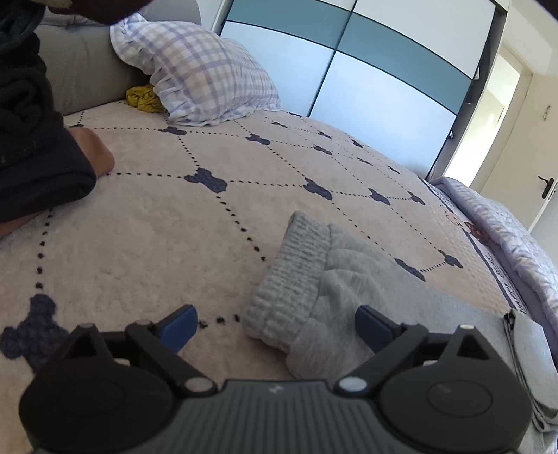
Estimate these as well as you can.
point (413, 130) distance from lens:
142.7 centimeters
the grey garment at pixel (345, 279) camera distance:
17.8 centimeters
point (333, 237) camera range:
21.9 centimeters
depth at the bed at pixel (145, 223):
23.5 centimeters
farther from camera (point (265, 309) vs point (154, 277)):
point (154, 277)
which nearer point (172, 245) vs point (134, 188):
point (172, 245)
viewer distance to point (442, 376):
5.5 centimeters
